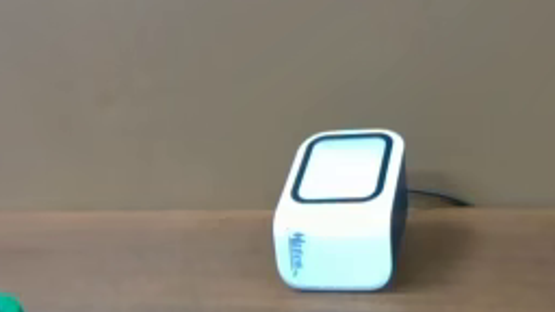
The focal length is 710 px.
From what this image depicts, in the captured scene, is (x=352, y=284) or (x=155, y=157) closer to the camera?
(x=352, y=284)

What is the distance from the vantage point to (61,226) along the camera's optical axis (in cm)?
74.9

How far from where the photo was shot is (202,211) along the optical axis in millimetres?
721

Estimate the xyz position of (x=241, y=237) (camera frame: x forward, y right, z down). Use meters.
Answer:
(0.644, -0.031, 0.075)

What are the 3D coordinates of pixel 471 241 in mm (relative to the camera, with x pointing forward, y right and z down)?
(556, 158, 70)

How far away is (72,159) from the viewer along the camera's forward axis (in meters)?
0.768

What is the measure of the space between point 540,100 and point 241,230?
11.37 inches

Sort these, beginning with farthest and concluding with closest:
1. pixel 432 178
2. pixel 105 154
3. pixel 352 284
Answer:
pixel 105 154, pixel 432 178, pixel 352 284

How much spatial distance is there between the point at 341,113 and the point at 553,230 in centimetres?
21.3

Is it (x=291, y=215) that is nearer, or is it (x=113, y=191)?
(x=291, y=215)

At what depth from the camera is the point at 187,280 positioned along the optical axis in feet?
1.890

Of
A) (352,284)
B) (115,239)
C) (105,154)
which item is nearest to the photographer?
(352,284)

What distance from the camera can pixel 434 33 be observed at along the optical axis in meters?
0.582

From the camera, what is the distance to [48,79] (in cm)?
73.9

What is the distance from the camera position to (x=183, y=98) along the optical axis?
692 millimetres

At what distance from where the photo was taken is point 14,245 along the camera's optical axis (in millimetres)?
718

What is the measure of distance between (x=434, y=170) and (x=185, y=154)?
0.815 ft

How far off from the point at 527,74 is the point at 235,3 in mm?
259

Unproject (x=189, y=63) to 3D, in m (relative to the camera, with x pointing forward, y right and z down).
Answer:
(0.676, -0.078, -0.083)

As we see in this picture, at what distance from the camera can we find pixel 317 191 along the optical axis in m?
0.530

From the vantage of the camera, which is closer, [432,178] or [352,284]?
[352,284]

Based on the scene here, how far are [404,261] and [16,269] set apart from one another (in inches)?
14.04

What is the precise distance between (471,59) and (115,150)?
0.371 metres
